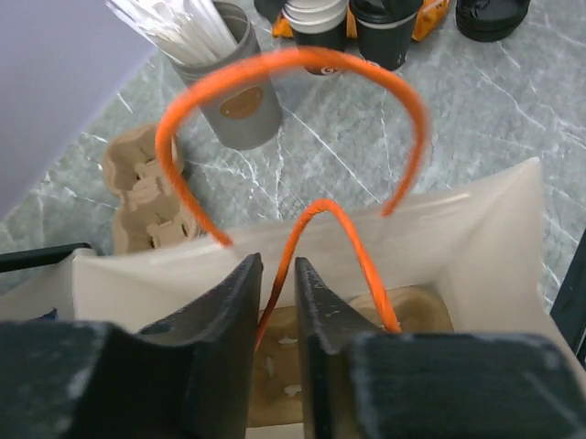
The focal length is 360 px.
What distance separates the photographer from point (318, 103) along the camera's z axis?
52.4cm

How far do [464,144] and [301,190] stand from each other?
21.4 centimetres

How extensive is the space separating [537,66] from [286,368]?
504 mm

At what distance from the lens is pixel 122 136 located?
1.630ft

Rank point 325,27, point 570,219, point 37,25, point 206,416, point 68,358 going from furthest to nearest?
point 37,25, point 325,27, point 570,219, point 206,416, point 68,358

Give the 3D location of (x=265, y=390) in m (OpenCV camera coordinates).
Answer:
(-0.027, 0.169, 0.355)

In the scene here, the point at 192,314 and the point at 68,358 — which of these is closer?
the point at 68,358

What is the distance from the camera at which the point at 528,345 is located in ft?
0.114

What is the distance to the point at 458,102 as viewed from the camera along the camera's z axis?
477 millimetres

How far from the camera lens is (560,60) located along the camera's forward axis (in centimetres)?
47.2

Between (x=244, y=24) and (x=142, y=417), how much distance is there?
454 mm

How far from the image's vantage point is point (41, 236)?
0.530 meters

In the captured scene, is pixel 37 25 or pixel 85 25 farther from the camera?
pixel 85 25

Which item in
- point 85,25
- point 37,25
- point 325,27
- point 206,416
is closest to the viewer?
point 206,416

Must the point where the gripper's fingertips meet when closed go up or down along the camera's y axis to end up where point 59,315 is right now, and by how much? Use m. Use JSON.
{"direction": "down", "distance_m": 0.097}

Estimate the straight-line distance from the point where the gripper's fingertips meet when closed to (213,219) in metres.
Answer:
0.346

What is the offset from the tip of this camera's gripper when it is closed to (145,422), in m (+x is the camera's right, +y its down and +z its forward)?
(-0.011, 0.005, -0.109)

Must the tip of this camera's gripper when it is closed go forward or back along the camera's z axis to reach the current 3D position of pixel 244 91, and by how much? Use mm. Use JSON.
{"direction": "forward", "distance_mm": 274}

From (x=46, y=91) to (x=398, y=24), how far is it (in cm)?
51.7

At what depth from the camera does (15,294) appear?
1.504 feet

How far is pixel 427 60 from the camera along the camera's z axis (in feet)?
1.690

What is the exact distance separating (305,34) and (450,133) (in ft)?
0.747

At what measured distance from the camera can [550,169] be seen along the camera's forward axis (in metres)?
0.416

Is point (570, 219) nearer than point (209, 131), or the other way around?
point (570, 219)

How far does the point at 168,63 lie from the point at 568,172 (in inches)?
24.48

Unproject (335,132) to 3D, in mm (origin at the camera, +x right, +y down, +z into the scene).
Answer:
(61, -125, 497)

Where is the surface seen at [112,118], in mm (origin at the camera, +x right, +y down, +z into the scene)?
(-303, -175, 600)
